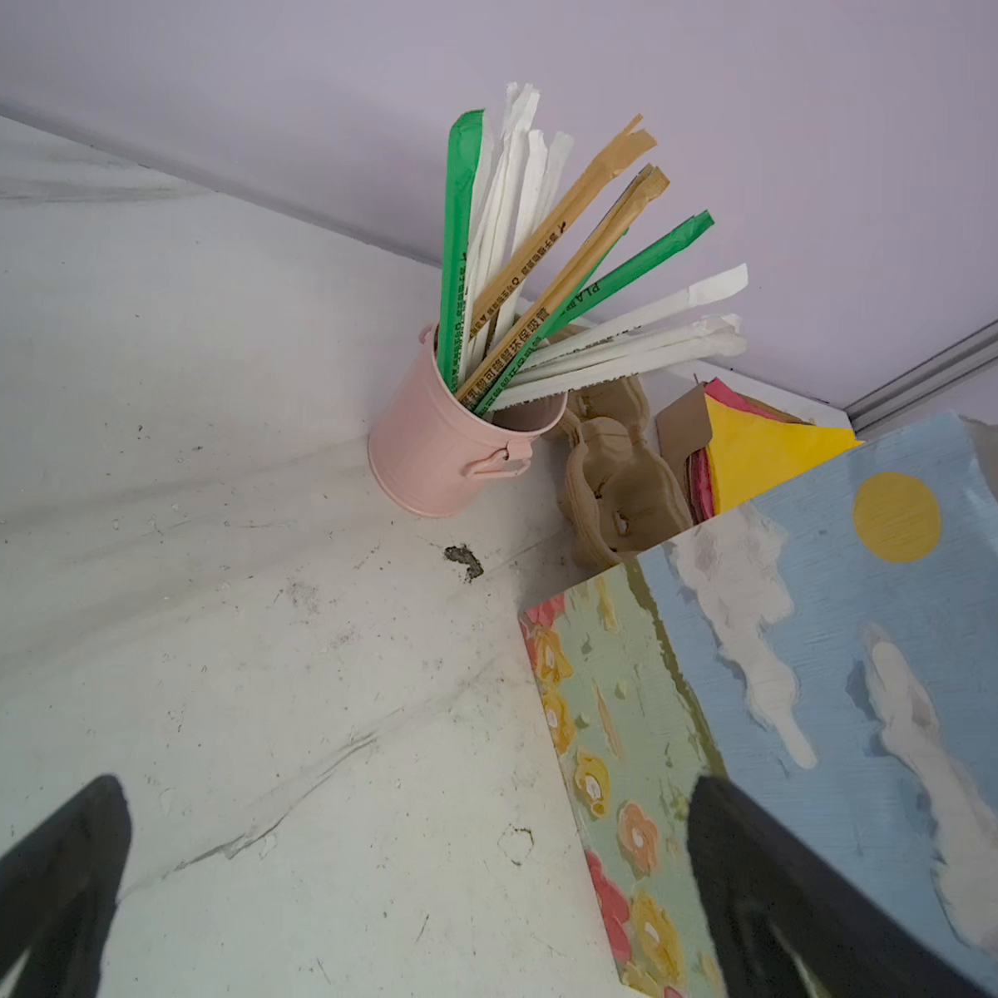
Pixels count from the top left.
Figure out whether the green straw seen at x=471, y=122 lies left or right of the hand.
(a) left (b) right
(b) right
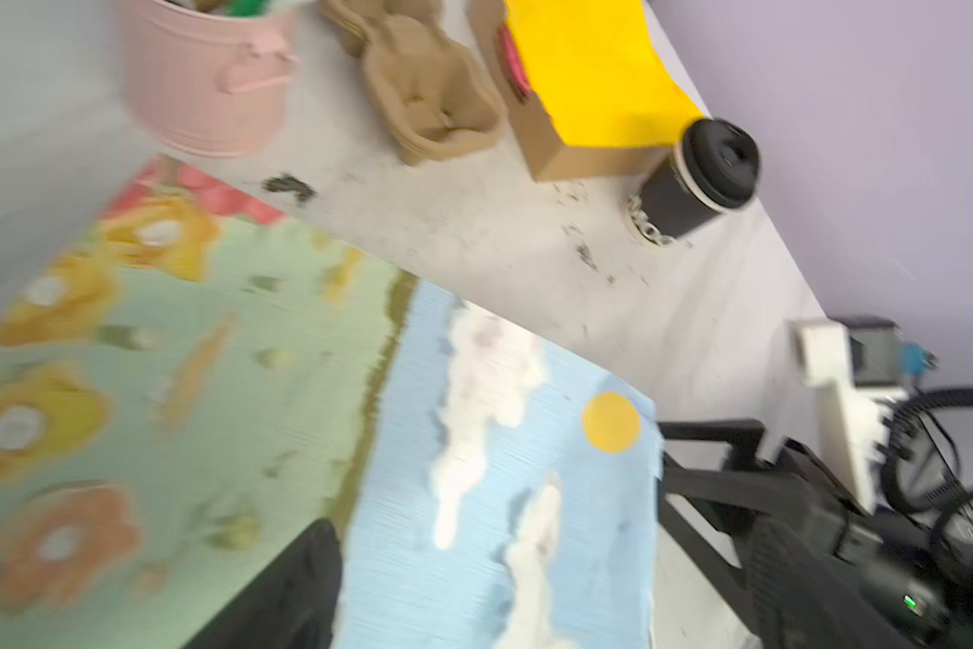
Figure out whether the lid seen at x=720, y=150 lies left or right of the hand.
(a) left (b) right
(b) right
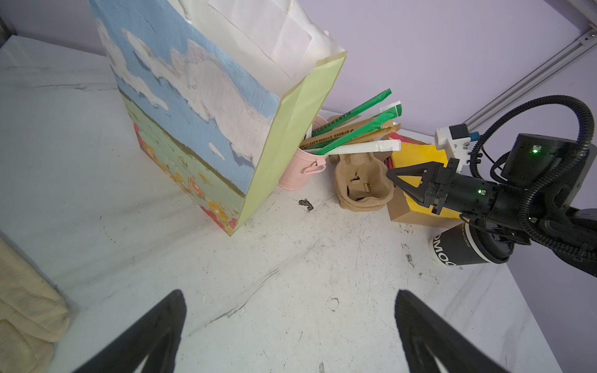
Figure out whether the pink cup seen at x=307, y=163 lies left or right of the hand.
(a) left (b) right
(b) right
